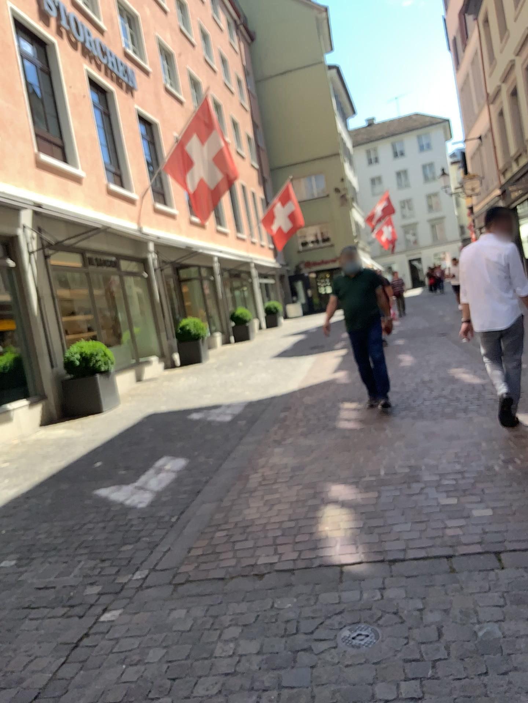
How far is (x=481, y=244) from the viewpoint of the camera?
14.9ft

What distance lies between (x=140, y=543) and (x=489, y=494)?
80.1 inches

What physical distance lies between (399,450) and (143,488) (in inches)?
77.9

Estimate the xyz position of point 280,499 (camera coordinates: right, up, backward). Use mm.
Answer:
(101, -978, -3871)

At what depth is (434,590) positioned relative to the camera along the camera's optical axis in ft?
8.02

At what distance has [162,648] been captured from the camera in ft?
7.82

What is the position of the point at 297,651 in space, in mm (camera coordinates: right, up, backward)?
(117, -1108, -2188)

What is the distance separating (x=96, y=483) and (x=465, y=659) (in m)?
3.64

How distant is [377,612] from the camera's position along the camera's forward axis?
2352mm

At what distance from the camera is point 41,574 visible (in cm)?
335

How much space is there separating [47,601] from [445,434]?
304 centimetres

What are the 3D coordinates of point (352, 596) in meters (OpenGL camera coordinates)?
(0.37, -1.04, -2.51)

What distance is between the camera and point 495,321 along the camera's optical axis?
4.46 m

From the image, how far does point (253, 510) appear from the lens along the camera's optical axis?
3762mm

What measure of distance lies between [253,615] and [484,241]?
3267mm

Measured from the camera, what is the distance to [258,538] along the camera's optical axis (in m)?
3.31

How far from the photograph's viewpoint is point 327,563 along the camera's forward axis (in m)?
2.87
